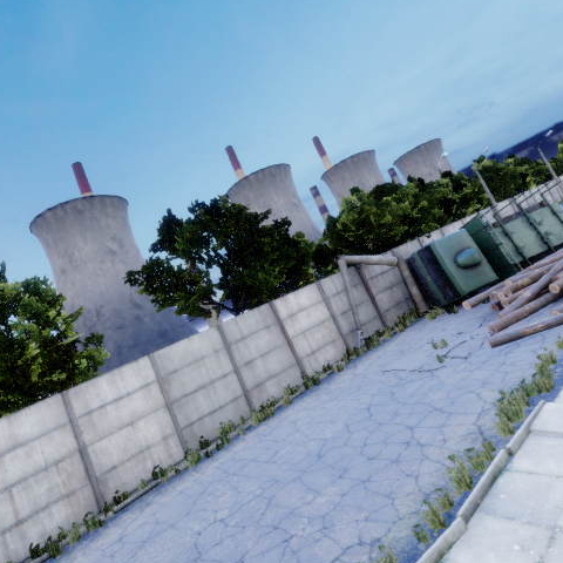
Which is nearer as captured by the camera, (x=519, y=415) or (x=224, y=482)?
(x=519, y=415)

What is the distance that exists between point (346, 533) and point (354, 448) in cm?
274

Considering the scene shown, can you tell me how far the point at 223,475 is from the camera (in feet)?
34.6

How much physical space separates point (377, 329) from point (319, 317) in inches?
140

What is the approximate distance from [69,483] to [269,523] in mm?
7229

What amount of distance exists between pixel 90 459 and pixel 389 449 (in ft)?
29.4

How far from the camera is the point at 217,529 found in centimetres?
800

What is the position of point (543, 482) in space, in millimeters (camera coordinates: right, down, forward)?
(3597, 2758, 5860)

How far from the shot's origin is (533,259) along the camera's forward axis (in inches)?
810

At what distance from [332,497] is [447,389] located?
14.4ft

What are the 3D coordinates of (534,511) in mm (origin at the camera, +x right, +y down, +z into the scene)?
(3193, 2916, 5423)

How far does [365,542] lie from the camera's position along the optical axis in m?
6.05

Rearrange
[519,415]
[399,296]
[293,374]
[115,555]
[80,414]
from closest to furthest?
[519,415]
[115,555]
[80,414]
[293,374]
[399,296]

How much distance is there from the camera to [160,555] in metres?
7.90

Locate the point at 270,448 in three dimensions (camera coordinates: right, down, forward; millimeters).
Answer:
(-375, 4680, 11093)

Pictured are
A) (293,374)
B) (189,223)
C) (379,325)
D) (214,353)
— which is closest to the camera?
(214,353)

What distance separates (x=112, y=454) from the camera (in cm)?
1197

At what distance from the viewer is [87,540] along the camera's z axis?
9991 millimetres

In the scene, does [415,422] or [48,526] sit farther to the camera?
[48,526]

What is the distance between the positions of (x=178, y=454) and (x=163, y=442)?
0.68m

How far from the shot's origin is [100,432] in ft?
39.1

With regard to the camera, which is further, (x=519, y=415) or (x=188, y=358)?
(x=188, y=358)

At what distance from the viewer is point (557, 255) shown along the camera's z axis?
1584 cm
